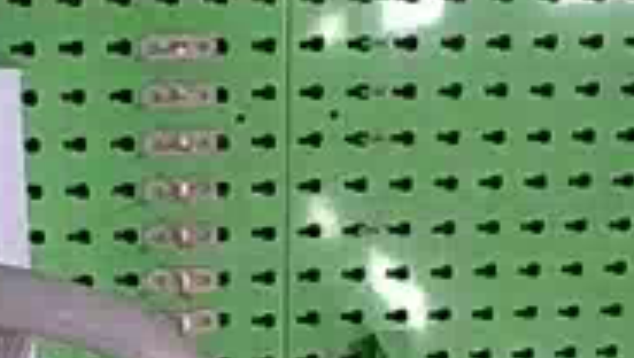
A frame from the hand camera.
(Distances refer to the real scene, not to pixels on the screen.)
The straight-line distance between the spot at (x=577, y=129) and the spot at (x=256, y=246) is 14.5 in.
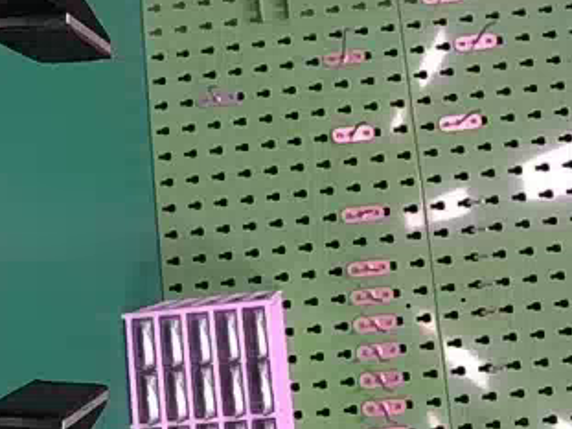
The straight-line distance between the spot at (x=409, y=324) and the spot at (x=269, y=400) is 11.4 in.
